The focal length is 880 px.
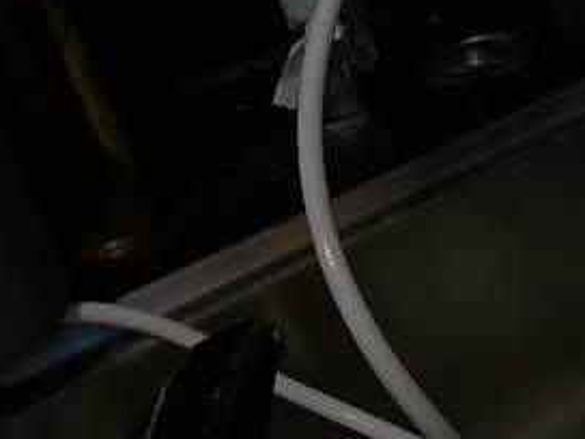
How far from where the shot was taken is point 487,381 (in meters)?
0.51

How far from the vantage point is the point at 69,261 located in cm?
44.8

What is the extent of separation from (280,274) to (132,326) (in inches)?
3.03

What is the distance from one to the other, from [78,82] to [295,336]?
162mm

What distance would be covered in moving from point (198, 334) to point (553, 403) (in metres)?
0.23

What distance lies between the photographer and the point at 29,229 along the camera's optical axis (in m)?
0.40

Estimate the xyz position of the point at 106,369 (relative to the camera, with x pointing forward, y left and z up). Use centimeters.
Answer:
(42.3, 8.6, -7.1)

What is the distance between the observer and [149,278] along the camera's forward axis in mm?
443

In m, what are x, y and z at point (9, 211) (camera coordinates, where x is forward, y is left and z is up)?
(0.390, 0.119, 0.003)

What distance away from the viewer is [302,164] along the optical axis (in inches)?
13.57

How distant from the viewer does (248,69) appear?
1.789ft

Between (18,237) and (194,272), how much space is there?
8.8 cm

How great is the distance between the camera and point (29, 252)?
0.40 metres

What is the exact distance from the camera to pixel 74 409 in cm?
41.3

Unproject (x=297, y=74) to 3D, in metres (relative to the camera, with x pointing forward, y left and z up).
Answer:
(0.484, -0.004, 0.079)

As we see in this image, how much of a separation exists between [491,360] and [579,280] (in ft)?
0.24

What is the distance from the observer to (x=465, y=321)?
0.49 meters

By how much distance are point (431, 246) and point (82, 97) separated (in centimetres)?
19.2
